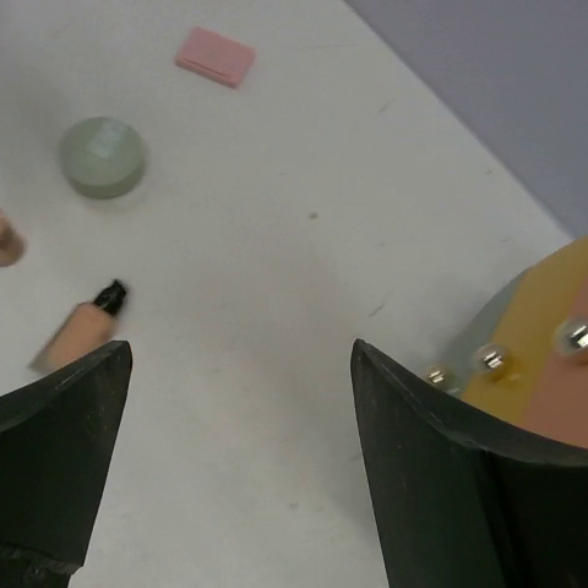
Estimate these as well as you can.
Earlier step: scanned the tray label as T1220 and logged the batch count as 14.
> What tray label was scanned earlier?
The tray label scanned earlier was T1220.
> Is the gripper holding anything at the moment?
No, the gripper's jaws are open with nothing between them.
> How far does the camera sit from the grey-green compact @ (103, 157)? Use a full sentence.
The camera sees the grey-green compact @ (103, 157) at a depth of 45.2 centimeters.
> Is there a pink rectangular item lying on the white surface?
Yes, there is.
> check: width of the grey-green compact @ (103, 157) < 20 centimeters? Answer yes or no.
Yes
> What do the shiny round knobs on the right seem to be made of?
Polished metal
